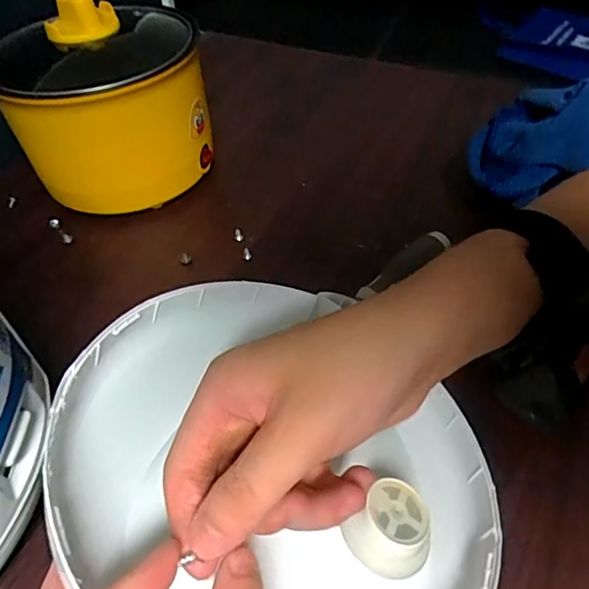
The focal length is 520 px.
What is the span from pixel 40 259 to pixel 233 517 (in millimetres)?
353

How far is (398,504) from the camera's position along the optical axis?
0.246 m

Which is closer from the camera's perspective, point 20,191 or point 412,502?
point 412,502

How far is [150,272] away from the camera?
429 millimetres

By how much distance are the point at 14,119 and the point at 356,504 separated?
38.1 centimetres

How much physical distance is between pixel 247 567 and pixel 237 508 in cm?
2.5

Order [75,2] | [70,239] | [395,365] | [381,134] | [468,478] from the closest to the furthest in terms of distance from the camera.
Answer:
[395,365] → [468,478] → [75,2] → [70,239] → [381,134]

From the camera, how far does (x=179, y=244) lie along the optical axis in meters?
0.433

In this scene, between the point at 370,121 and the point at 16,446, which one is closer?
the point at 16,446

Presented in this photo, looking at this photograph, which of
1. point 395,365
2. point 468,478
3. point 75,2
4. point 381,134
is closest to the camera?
point 395,365

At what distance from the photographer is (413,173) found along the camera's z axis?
54.6 centimetres

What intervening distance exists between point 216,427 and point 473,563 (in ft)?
0.473

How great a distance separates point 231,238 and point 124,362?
178mm

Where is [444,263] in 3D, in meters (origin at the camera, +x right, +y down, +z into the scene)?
(0.067, -0.014, 0.227)

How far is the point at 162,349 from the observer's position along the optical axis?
0.293 m

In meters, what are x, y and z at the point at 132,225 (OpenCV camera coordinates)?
(-0.140, -0.061, 0.452)

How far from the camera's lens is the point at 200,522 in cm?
18.4

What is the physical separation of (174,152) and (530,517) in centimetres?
36.2

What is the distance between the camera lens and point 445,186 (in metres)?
0.540

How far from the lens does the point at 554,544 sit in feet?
0.874

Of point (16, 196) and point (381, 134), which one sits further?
point (381, 134)

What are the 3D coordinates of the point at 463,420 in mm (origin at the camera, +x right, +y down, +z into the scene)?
(95, 70, 294)

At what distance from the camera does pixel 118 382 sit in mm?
269
